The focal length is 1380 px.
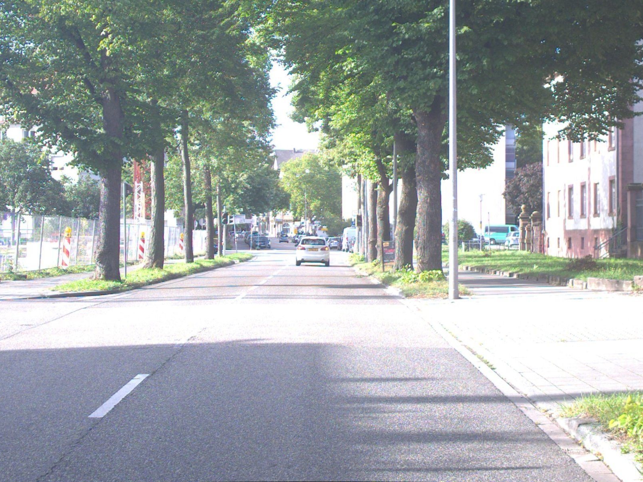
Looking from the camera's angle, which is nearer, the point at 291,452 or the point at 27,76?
the point at 291,452

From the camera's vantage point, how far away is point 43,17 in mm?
34669

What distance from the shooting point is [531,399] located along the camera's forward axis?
38.1 ft

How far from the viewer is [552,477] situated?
8034mm

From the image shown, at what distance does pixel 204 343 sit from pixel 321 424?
257 inches

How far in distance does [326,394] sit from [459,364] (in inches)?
100

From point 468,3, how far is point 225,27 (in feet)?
52.9

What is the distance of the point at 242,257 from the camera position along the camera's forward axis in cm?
7840

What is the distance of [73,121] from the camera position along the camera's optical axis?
36350mm

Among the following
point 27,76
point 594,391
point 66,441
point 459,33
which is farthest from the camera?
point 27,76

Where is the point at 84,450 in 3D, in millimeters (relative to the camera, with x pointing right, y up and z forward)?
(-1561, -1368, 9049)

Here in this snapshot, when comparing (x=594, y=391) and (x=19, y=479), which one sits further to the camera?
(x=594, y=391)

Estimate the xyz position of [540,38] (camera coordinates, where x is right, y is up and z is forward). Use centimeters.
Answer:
(507, 467, 3198)

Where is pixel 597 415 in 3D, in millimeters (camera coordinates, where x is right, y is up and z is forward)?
(1998, -1258, 9990)

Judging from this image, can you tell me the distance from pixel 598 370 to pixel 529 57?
70.5 ft

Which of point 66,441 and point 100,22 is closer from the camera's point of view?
point 66,441

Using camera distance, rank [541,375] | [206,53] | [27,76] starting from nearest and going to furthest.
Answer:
1. [541,375]
2. [27,76]
3. [206,53]

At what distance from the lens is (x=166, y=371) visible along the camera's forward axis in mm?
13646

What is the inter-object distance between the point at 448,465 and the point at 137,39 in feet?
79.3

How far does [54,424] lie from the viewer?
10.2 m

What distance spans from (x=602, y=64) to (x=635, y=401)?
24377 mm

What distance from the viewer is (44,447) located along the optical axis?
30.2 feet

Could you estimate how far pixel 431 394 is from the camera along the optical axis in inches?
467
